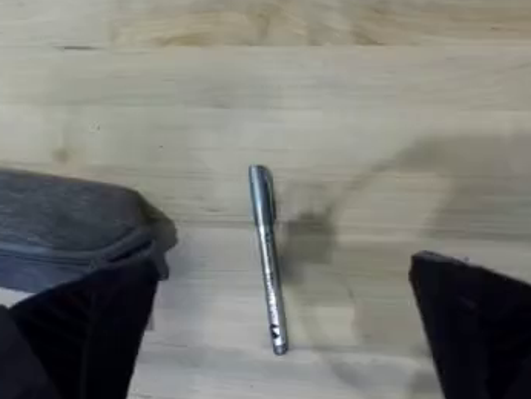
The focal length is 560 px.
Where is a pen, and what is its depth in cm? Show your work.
Position in the image: (261, 178)
Opposite edges: (258, 167), (282, 354)
Span in the image = sqrt((282 - 258)**2 + (354 - 167)**2) = 189 px
Actual span ~ 14.0 cm
Distance from the camera = focal length * actual span / span in the image = 560 * 14.0 / 189 = 41.5 cm
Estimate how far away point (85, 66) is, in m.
0.44
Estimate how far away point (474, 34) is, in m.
0.39
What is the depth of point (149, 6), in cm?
42.7
